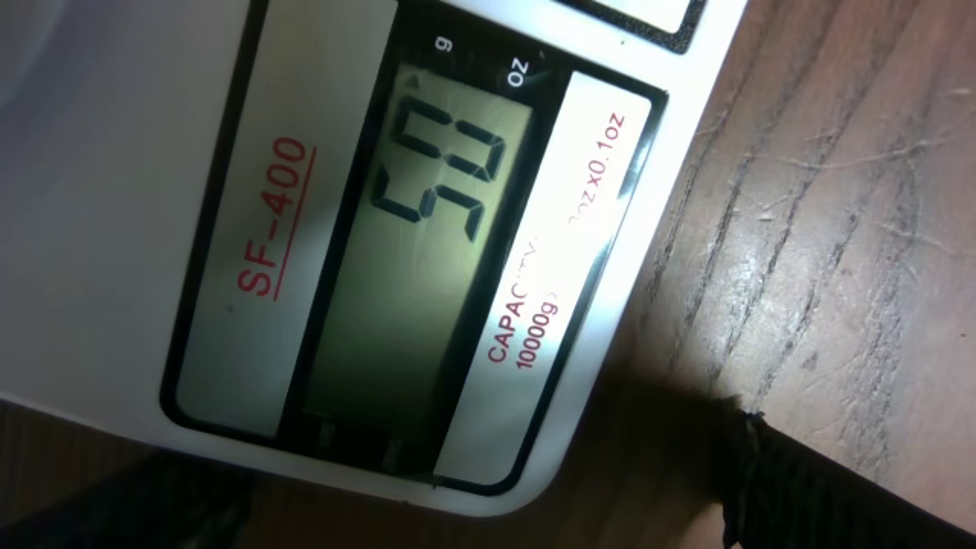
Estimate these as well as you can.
how far away is the display located at <452, 128> from the scale located at <316, 296>
Report lengths in meters. Roughly is fine. Just the number.

0.03

0.04 meters of clearance, enough for the display located at <452, 128>?

yes

Give the depth of the display located at <452, 128> relative to the camera. Report lengths in meters. Roughly is fine. Just the number.

0.07

Give the true size of the display located at <452, 128> along its longest axis. Report lengths in meters. Roughly is fine. Just the number.

0.05

